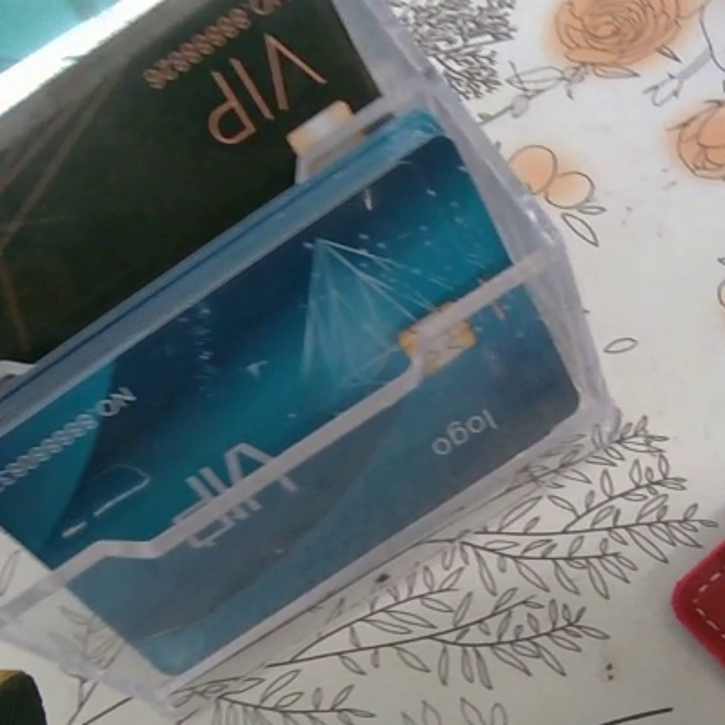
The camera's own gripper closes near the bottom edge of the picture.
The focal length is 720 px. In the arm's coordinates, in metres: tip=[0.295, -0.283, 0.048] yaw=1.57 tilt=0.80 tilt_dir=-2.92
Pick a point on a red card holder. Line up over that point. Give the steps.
Red card holder: pixel (715, 604)
Where the gripper would land: (435, 695)
Error right in the image ≈ 0.049 m
Error up in the image ≈ 0.015 m
Image right, in the arm's axes = (cos(yaw), sin(yaw)) = (cos(1.57), sin(1.57)) = (0.001, 1.000)
Image up, in the arm's axes = (-sin(yaw), cos(yaw)) = (-1.000, 0.001)
Move = error right · image right + error up · image up = 0.049 · (0.001, 1.000) + 0.015 · (-1.000, 0.001) = (-0.015, 0.049) m
Goal = tip + move = (0.295, -0.283) + (-0.015, 0.049) = (0.280, -0.234) m
Distance to move = √((-0.015)² + 0.049²) = 0.051 m
Lined up before moving (within 0.02 m)? 0.051 ≥ 0.02, so no
